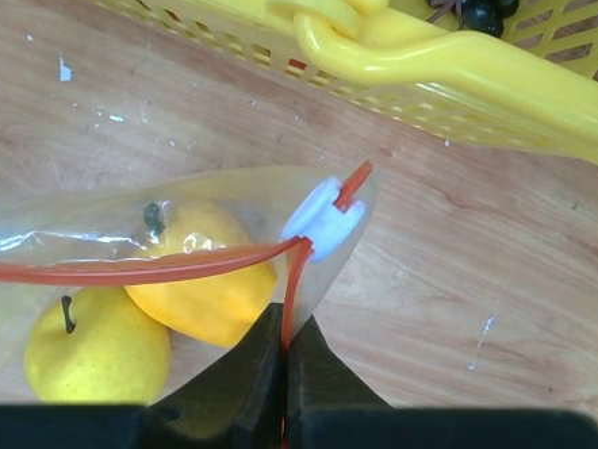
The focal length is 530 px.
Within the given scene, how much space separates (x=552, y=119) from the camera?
0.118 meters

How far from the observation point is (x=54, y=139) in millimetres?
340

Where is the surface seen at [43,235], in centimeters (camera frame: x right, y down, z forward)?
(-15.8, 0.7, 32.8)

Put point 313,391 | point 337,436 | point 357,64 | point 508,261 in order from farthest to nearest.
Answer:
point 508,261 > point 357,64 > point 313,391 > point 337,436

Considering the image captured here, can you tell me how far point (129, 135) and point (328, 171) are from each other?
13.1 cm

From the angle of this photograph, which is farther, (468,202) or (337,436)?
(468,202)

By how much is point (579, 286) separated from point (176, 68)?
1.047ft

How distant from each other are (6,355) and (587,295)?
1.341 ft

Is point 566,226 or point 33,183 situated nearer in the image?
point 33,183

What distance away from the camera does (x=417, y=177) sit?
1.179ft

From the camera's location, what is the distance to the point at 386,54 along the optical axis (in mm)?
112

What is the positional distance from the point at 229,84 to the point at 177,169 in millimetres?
64

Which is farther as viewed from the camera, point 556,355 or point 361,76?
point 556,355

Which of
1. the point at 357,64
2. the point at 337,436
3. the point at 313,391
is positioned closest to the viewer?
the point at 337,436

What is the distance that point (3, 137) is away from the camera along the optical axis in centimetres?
33.8

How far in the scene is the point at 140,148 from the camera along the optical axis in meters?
0.345

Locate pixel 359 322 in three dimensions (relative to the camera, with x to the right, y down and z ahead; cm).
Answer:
(4.2, 6.9, 36.5)

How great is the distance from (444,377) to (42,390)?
261 mm

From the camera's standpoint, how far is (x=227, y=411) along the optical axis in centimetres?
7.5

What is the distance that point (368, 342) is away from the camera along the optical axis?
366 mm

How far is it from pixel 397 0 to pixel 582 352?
11.10 inches

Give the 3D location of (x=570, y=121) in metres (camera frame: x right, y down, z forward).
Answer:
(0.061, -0.023, 0.117)

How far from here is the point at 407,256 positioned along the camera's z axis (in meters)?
0.363
